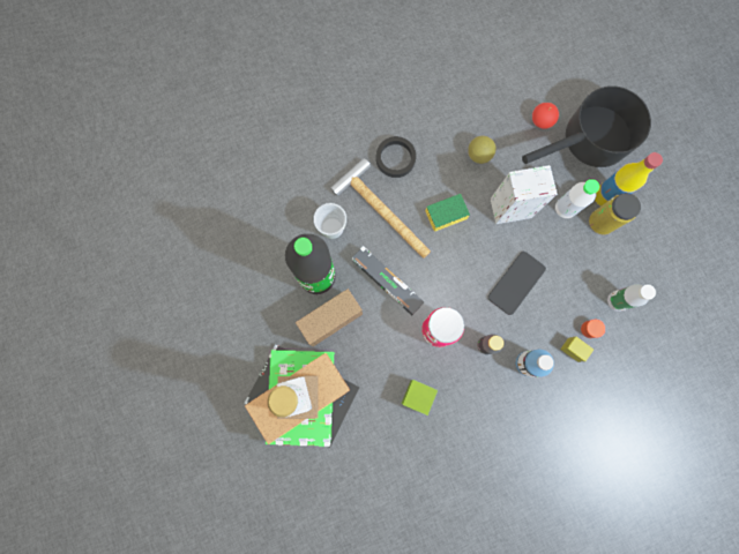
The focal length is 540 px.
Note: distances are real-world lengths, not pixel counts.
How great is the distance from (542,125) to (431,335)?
60.1 cm

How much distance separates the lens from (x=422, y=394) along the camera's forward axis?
47.01 inches

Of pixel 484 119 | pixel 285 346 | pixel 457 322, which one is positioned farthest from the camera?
pixel 484 119

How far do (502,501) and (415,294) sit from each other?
1.639ft

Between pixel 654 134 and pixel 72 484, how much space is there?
161.3cm

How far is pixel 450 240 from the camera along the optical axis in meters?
1.318

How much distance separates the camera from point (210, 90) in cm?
138.1

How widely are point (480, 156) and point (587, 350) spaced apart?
0.512 meters

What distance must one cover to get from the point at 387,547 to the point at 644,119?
1155mm

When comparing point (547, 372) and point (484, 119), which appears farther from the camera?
point (484, 119)

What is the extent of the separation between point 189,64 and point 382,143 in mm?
542

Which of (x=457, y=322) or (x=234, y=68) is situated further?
(x=234, y=68)

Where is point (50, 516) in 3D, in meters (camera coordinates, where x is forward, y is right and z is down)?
(1.196, -0.702, 0.527)

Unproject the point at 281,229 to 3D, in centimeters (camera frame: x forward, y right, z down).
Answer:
(131.8, -21.4, -11.6)

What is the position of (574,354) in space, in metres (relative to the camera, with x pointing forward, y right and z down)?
(1.234, 0.465, 0.177)

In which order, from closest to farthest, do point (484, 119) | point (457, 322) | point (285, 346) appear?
point (457, 322), point (285, 346), point (484, 119)

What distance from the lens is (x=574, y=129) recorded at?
1308 mm

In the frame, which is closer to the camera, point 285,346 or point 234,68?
point 285,346

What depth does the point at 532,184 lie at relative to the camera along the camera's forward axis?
1.156m

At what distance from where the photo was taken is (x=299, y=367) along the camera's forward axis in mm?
1215

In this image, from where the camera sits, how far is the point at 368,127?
1.368 m

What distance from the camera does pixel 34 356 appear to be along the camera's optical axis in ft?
4.126

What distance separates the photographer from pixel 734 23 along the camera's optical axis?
1431 mm
